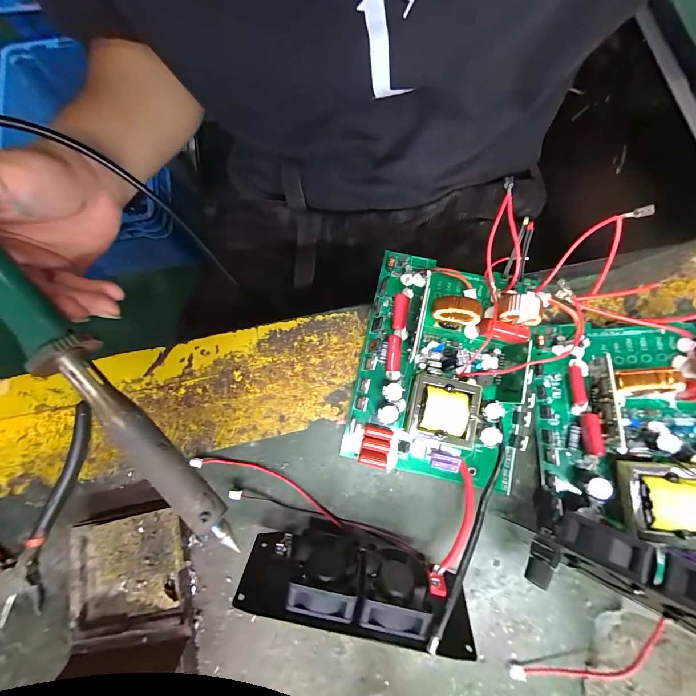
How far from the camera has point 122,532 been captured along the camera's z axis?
0.723ft

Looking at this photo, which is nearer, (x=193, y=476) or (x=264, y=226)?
(x=193, y=476)

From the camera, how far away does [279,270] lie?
40.4 centimetres

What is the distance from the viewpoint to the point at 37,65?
891mm

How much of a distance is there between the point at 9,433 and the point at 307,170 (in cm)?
34.2

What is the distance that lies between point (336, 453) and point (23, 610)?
9.58 inches

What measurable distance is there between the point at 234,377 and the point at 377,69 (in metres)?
0.25

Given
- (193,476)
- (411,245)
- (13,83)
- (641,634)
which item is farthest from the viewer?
(13,83)

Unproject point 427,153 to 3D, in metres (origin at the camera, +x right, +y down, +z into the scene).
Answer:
(0.071, -0.175, 0.293)

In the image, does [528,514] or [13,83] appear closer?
[528,514]

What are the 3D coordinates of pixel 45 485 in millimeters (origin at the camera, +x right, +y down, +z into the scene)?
(-229, 104, 246)

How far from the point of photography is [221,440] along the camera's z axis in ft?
0.83

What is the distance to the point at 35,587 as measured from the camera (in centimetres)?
22.8

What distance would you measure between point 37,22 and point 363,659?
5.198ft

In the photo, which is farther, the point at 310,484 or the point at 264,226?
the point at 264,226

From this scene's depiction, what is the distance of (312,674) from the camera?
22.2cm

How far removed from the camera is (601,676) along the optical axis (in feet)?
0.69

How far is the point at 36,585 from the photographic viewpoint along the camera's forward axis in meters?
0.23

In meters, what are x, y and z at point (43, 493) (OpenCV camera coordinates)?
(-0.229, 0.109, 0.245)

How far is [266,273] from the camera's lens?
40.4 centimetres

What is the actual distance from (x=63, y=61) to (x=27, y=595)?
1333 mm

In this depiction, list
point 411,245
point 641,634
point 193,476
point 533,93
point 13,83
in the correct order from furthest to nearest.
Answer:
point 13,83 > point 411,245 > point 533,93 > point 641,634 > point 193,476

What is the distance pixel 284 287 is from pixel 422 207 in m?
0.18
